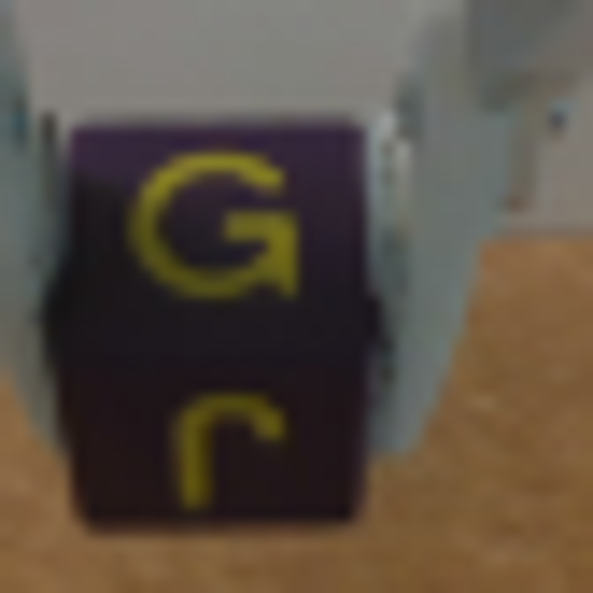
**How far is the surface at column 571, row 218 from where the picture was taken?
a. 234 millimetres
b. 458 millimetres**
b

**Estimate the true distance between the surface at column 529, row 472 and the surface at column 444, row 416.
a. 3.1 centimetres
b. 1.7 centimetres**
a

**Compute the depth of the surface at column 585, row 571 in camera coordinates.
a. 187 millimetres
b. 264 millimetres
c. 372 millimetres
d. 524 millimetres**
c

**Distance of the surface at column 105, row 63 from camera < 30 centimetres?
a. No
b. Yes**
a

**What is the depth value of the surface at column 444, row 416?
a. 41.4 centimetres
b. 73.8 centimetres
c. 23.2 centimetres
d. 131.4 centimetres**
a

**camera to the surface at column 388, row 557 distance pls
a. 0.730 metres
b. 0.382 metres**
b

